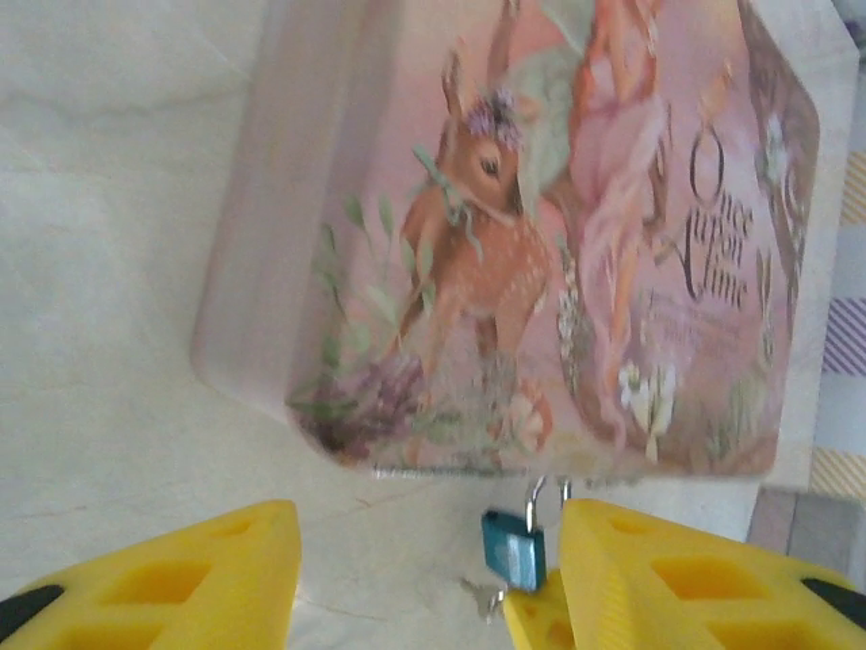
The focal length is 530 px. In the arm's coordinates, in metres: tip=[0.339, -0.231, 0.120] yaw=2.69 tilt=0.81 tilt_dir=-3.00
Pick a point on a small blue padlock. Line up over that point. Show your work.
Small blue padlock: at (516, 555)
Where the gripper would land: (219, 430)
Gap right in the picture ~ 0.090 m
Gap up in the picture ~ -0.053 m
Picture right, in the arm's axes = (cos(yaw), sin(yaw)) = (cos(2.69), sin(2.69)) = (-0.900, 0.436)
Picture up, in the arm's axes = (-sin(yaw), cos(yaw)) = (-0.436, -0.900)
Move = gap right * picture right + gap up * picture up = 0.090 * (-0.900, 0.436) + (-0.053) * (-0.436, -0.900) = (-0.058, 0.087) m
Target = tip + move = (0.339, -0.231) + (-0.058, 0.087) = (0.281, -0.144) m
Length of the move = sqrt((-0.058)**2 + 0.087**2) = 0.105 m
Lined up before moving (within 0.02 m)? 0.105 >= 0.02, so no
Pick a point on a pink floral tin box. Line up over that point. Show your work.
Pink floral tin box: at (512, 244)
Where the gripper would land: (219, 430)
Gap right in the picture ~ 0.036 m
Gap up in the picture ~ 0.053 m
Picture right, in the arm's axes = (cos(yaw), sin(yaw)) = (cos(2.69), sin(2.69)) = (-0.900, 0.436)
Picture up, in the arm's axes = (-sin(yaw), cos(yaw)) = (-0.436, -0.900)
Move = gap right * picture right + gap up * picture up = 0.036 * (-0.900, 0.436) + 0.053 * (-0.436, -0.900) = (-0.056, -0.032) m
Target = tip + move = (0.339, -0.231) + (-0.056, -0.032) = (0.283, -0.263) m
Length of the move = sqrt((-0.056)**2 + (-0.032)**2) = 0.064 m
Lined up before moving (within 0.02 m)? 0.064 >= 0.02, so no
